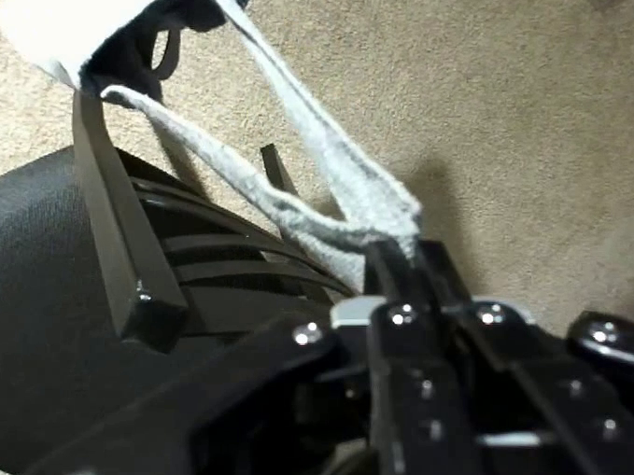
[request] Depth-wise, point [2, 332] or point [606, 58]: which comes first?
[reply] Point [2, 332].
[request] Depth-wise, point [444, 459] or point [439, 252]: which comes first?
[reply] Point [444, 459].
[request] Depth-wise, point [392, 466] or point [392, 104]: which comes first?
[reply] Point [392, 466].
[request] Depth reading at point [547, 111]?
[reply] Approx. 140.1 centimeters.
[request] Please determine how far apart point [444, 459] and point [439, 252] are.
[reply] Approx. 8.0 centimeters.
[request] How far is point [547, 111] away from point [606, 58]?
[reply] Approx. 14.9 centimeters.
